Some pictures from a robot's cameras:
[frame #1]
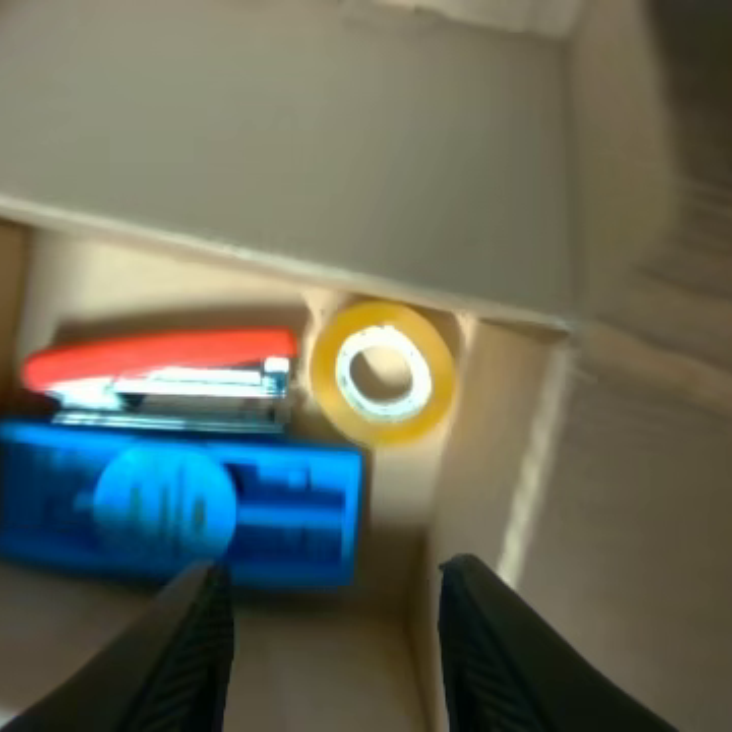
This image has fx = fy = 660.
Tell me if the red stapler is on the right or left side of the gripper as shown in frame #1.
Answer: Left
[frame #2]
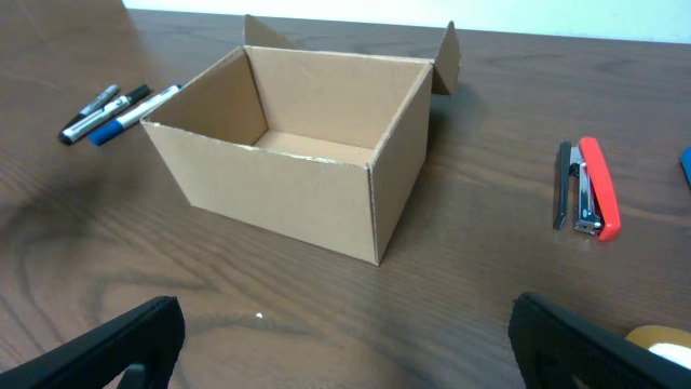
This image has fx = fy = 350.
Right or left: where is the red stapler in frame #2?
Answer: Right
